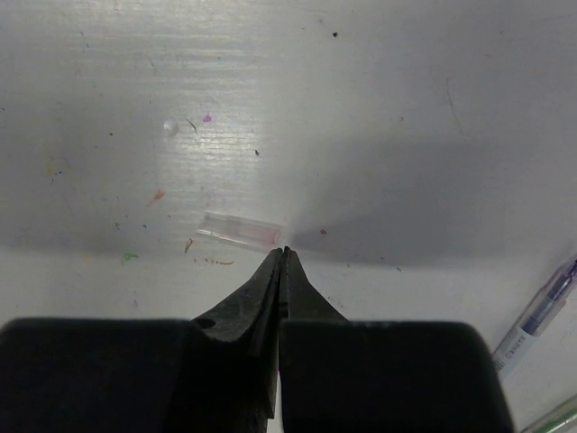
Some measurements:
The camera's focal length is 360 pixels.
Give me the direct distance from the spot at (123, 221) to the spot at (499, 253). [millimeters] Format: JSON
Answer: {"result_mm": 170}
Give me the direct distance from the spot at (276, 216) to the spot at (277, 178). [millimeters] Format: JSON
Answer: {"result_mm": 18}
Give me the direct distance from the spot at (274, 288) to the spot at (137, 16). [millimeters] Format: JSON
Answer: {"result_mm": 103}
Nearer to camera: the spot at (277, 178), or the spot at (115, 309)? Format: JSON
Answer: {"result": "spot at (277, 178)"}
Let me know the depth of the spot at (137, 16). [millimeters] Format: JSON
Answer: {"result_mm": 121}
Which has the lower depth value, the spot at (123, 221) or the spot at (274, 288)? Format: JSON
Answer: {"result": "spot at (274, 288)"}
How far is the spot at (499, 253) from me, looking through this camera? [millimeters] Format: JSON
Answer: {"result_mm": 156}
Please verify whether the lens is less than 300 millimeters from the spot at (276, 216). Format: JSON
Answer: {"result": true}
